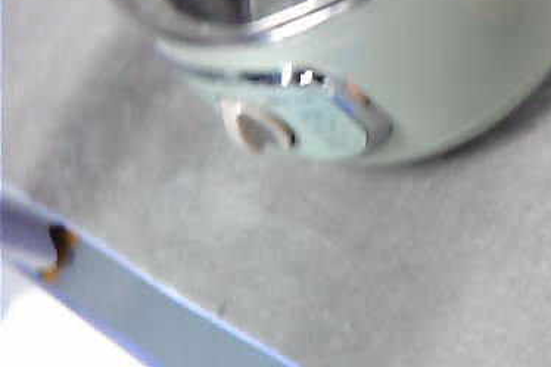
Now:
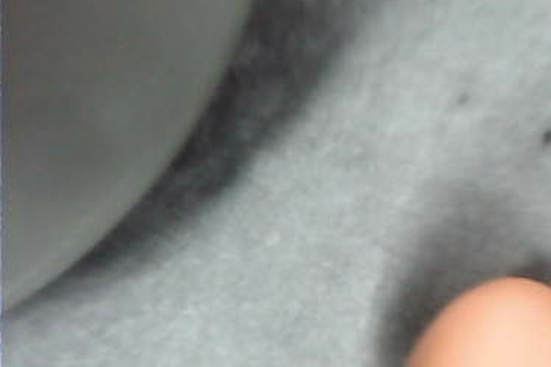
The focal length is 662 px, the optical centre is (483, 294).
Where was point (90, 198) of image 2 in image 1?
[530, 69]
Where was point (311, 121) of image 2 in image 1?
out of view
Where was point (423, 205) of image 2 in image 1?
out of view
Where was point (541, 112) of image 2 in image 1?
out of view
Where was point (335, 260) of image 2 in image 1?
out of view
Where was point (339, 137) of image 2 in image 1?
out of view
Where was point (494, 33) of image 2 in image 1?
out of view
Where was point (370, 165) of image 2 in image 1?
out of view
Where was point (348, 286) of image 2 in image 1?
out of view
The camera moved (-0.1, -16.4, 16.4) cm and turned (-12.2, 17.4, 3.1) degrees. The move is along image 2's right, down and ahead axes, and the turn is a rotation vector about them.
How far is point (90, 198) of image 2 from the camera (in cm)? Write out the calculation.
In image 1: (530, 69)
Lens distortion: small
With the camera's turn undone = (530, 69) rotated by (12.2, -17.4, -3.1) degrees = (301, -111)
Shift in y = -111 - 198 = -309 px
Pixels from centre = -111 - 294 = -405 px
Depth = (focal length × move down - pixels from centre × move ahead) / shift = (662 × (-16.4) - (-405) × 16.4) / (-309) = (-10856.8 - (-6642)) / (-309) = -4214.8 / (-309) = 13.6 cm
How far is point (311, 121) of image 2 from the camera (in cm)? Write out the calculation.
In image 1: out of view, so can't triangulate
Depth by eye ≈ 17.8 cm
